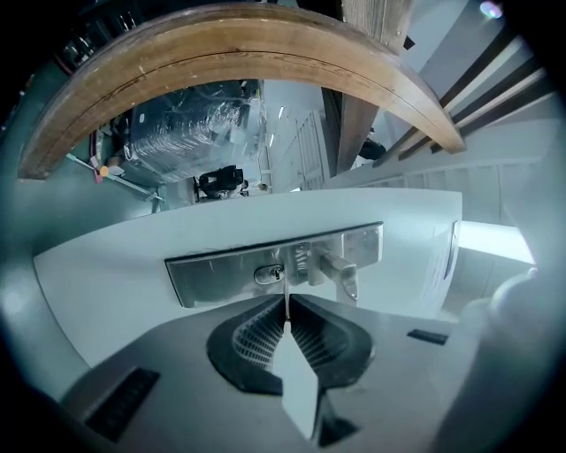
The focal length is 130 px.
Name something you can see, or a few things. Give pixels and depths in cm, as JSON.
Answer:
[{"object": "keyhole", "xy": [276, 274], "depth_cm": 16.3}, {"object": "lock plate", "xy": [212, 276], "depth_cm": 14.8}]

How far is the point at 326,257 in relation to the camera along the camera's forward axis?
0.157m

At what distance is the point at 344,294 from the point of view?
0.443 feet

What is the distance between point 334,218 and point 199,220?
0.574 ft

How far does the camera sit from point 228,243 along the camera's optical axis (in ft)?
0.495

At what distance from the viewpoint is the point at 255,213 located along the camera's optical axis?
0.510ft

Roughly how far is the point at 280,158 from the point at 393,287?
4407 millimetres

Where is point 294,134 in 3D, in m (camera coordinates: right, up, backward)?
(0.258, 2.325, -2.957)

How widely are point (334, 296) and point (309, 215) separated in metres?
0.137

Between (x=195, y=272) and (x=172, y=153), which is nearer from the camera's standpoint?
(x=195, y=272)

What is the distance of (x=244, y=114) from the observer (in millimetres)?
546

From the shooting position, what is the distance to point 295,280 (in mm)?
173

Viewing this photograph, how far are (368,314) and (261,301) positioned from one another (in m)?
0.070

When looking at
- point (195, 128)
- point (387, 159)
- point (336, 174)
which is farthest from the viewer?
point (336, 174)

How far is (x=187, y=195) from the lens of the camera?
2147 millimetres

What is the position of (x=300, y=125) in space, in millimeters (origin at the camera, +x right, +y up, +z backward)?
(369, 2422, -2699)

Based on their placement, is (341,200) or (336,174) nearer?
(341,200)

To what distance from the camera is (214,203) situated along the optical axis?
14.4cm
